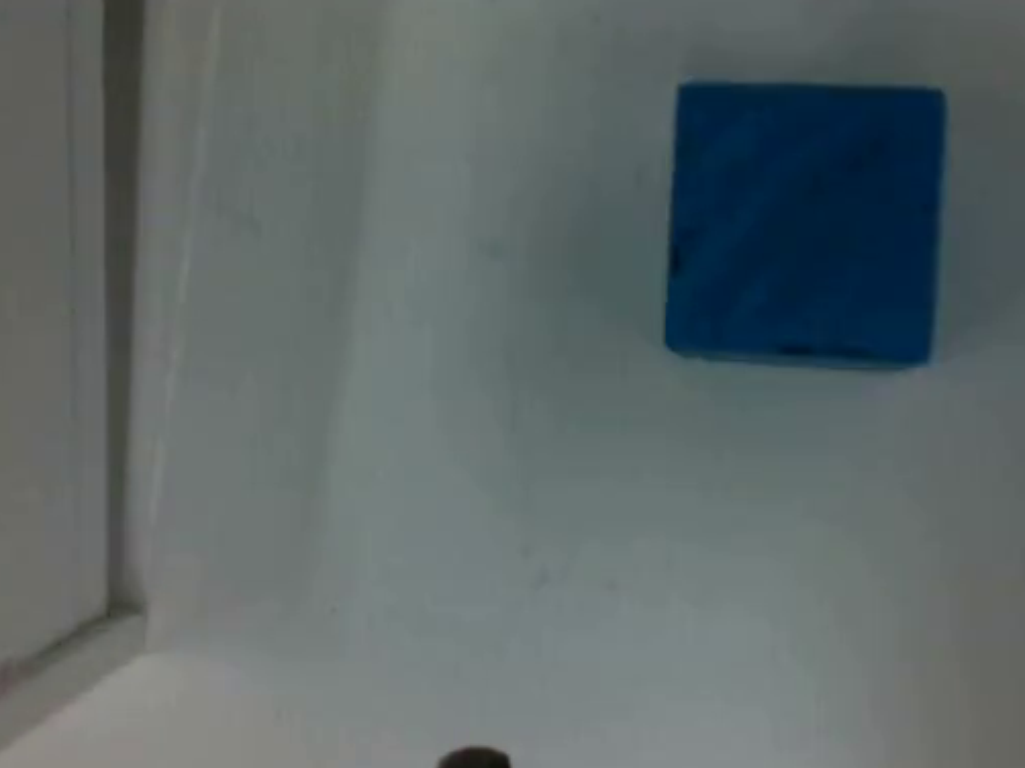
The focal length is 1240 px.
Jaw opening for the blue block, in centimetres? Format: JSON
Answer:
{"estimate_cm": 5.0}
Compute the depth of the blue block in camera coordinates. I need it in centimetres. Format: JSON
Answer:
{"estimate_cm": 23.4}
